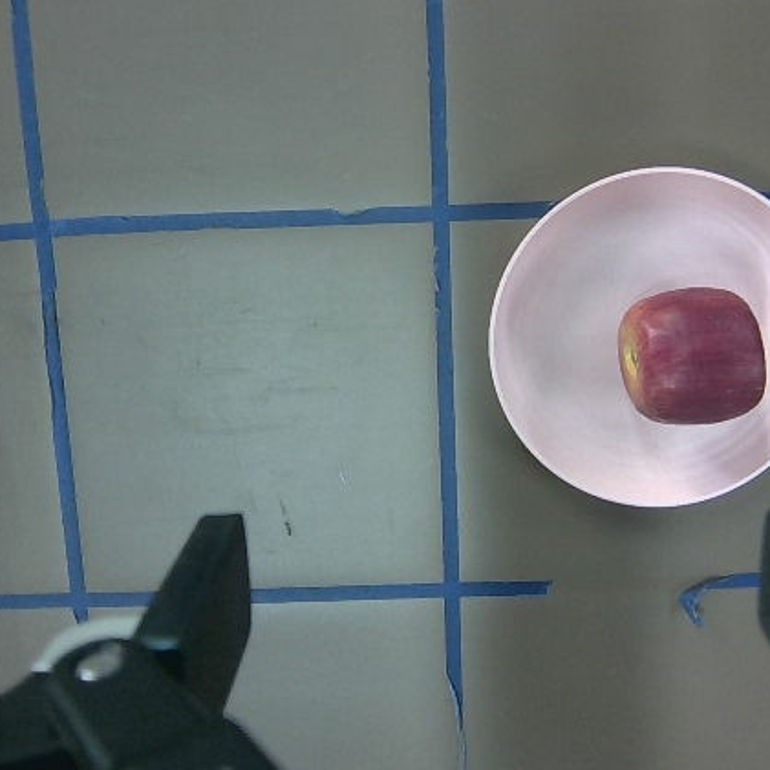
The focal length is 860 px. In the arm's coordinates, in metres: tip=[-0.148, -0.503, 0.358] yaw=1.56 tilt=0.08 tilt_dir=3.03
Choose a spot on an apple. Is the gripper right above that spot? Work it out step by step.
Apple: pixel (695, 355)
Where the gripper would land: (469, 318)
Error right in the picture ≈ 0.113 m
Error up in the picture ≈ -0.012 m
Picture right, in the arm's axes = (cos(yaw), sin(yaw)) = (cos(1.56), sin(1.56)) = (0.011, 1.000)
Picture up, in the arm's axes = (-sin(yaw), cos(yaw)) = (-1.000, 0.011)
Move = error right × picture right + error up × picture up = 0.113 × (0.011, 1.000) + (-0.012) × (-1.000, 0.011) = (0.013, 0.113) m
Target = tip + move = (-0.148, -0.503) + (0.013, 0.113) = (-0.135, -0.390) m
Length of the move = √(0.013² + 0.113²) = 0.114 m
Lined up (within 0.02 m)? 0.114 ≥ 0.02, so no
